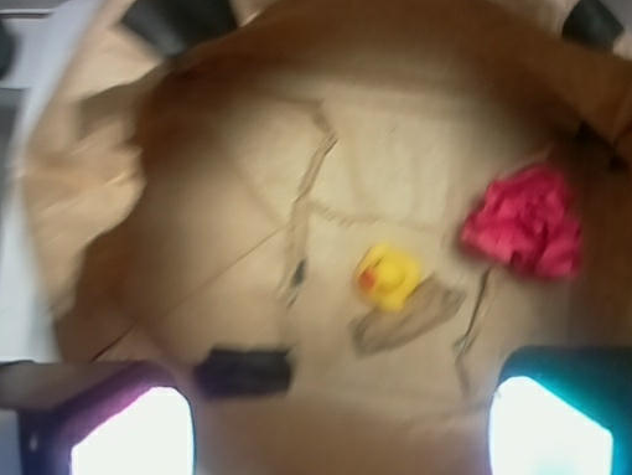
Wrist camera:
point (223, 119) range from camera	23 centimeters
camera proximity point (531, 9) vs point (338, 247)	point (531, 9)
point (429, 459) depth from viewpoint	22 centimeters
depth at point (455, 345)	23 centimeters
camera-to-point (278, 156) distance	23 centimeters
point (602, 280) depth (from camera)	20 centimeters
